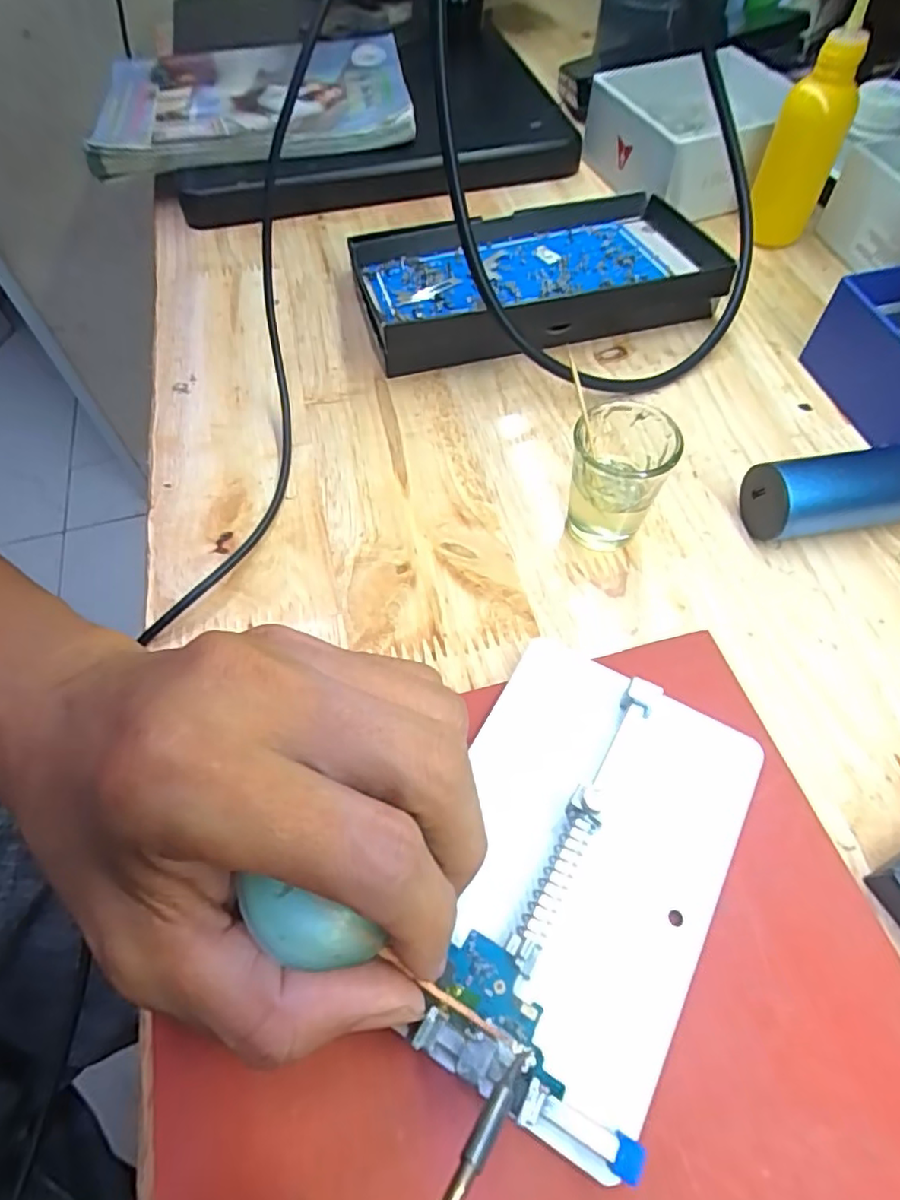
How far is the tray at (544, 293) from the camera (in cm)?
31.5
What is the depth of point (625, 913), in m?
0.165
